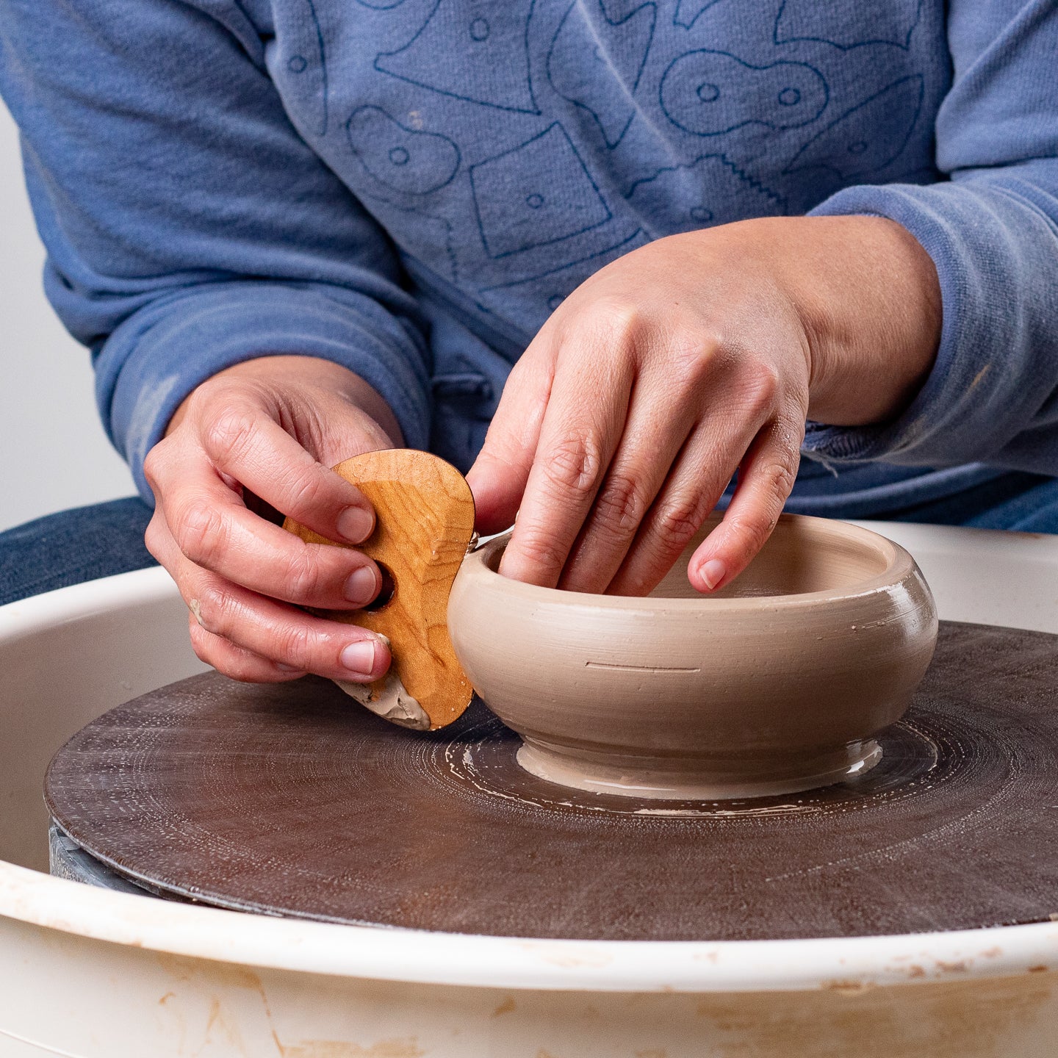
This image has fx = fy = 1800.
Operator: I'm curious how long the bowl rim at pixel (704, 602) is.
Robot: 155 mm
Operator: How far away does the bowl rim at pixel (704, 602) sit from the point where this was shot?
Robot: 582 mm
